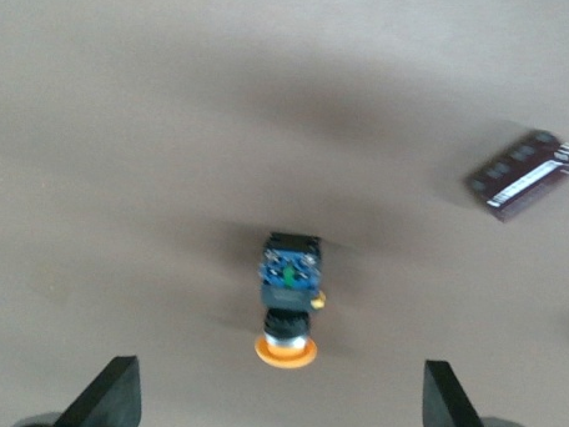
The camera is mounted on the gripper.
Input: Let me know the depth of the spot at [220, 165]. Measure in centimetres.
Output: 30.5
Input: Looking at this photo, what's the depth of the small orange-yellow-capped push button at [290, 310] in centimetres?
Output: 30.3
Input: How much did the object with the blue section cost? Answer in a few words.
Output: Can't tell from the photo.
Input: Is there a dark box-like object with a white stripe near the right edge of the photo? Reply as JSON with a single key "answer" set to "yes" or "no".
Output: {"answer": "yes"}
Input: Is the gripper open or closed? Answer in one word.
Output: Open
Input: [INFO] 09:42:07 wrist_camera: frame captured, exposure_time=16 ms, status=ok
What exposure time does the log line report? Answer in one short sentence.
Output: The log line reports an exposure time of 16 ms.
